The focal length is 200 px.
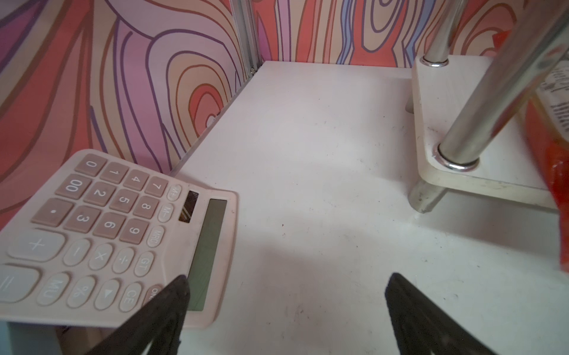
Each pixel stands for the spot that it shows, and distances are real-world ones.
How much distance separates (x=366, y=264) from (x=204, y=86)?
0.374 m

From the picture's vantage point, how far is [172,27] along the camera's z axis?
29.2 cm

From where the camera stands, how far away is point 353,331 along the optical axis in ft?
0.485

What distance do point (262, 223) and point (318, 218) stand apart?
0.059 metres

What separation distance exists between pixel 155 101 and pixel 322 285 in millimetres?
311

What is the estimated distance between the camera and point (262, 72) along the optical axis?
16.57 inches

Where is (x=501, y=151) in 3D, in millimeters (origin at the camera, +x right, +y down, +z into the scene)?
(166, -16, 154)

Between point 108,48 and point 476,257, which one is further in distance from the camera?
point 108,48

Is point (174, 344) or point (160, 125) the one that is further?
point (160, 125)

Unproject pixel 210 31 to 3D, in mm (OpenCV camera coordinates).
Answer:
(-138, -245, 364)

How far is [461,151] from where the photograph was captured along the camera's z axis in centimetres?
14.2

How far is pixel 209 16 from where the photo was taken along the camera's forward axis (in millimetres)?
354

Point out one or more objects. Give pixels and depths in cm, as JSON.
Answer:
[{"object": "pink calculator", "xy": [117, 234], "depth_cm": 15.7}]

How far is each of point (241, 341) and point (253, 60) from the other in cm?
49.5

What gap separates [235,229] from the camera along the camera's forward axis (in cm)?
20.7

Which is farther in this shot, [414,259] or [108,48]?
[108,48]

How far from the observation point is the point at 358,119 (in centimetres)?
29.7

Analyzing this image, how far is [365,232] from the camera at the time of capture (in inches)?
7.53
